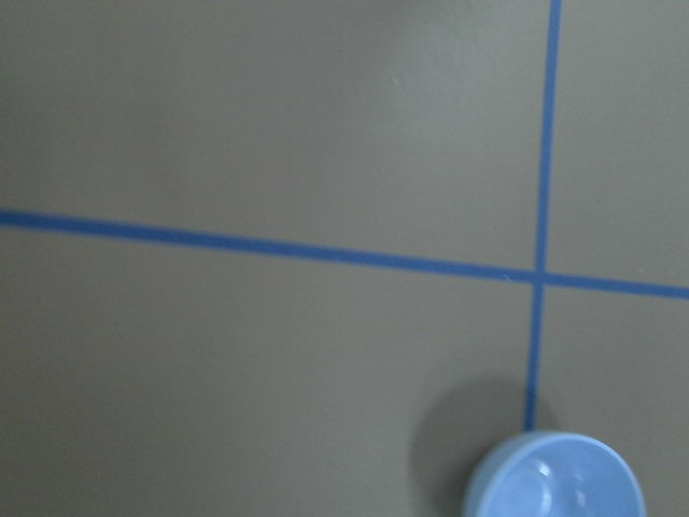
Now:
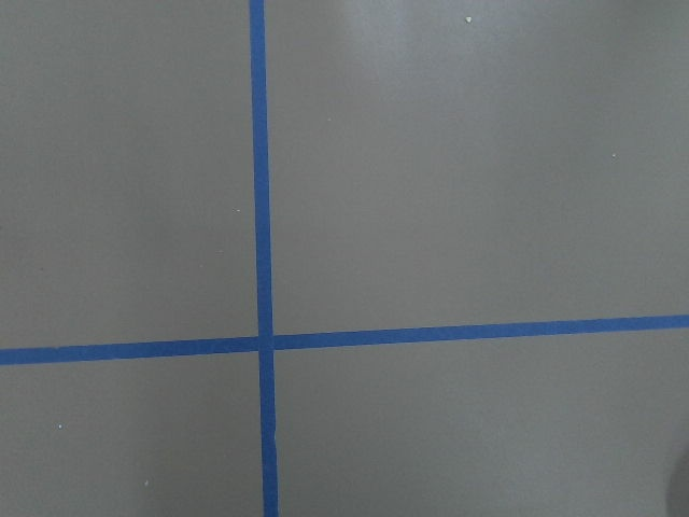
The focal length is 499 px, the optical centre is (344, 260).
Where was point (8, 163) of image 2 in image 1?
out of view
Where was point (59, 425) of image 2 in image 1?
out of view
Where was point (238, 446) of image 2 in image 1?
out of view
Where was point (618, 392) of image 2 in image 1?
[363, 324]
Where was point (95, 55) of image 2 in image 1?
out of view
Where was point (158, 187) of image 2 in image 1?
out of view
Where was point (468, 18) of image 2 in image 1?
out of view
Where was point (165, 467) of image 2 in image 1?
out of view
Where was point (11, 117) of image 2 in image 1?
out of view
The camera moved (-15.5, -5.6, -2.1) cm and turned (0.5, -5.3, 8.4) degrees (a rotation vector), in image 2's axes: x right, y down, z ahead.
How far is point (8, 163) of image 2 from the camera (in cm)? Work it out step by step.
Match in image 1: out of view, so can't triangulate
Depth by eye ≈ 31.8 cm
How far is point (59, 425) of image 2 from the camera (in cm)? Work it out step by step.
Match in image 1: out of view, so can't triangulate
Depth by eye ≈ 32.0 cm
